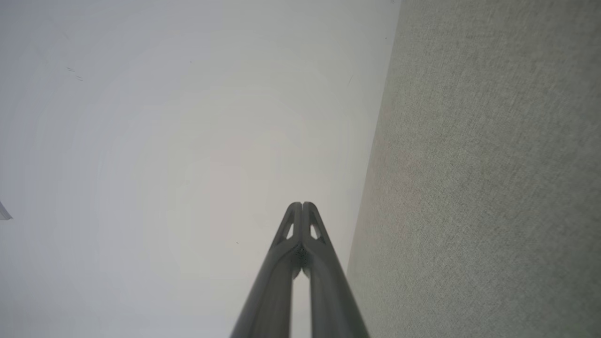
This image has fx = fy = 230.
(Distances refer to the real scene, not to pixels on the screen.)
> Judging from the image, how far is pixel (451, 247) from pixel (541, 319)? Tell me briefly.
Just about 0.068 m.
> How far does the camera sit from pixel (509, 282)? Tell me briefly.
Its depth is about 0.130 m.
> Which one is more distant from the lens: pixel (541, 319) or pixel (451, 247)? Tell me briefly.
Pixel (451, 247).
> Checking: how far is pixel (548, 145) from pixel (483, 214)? Tell me briefly.
They're about 0.054 m apart.
> Is pixel (505, 160) or pixel (548, 145) the nearer one? Tell me briefly.
Pretty sure it's pixel (548, 145).
> Depth difference? pixel (483, 214) vs. pixel (533, 295). Tell me briefly.
Something like 0.031 m.
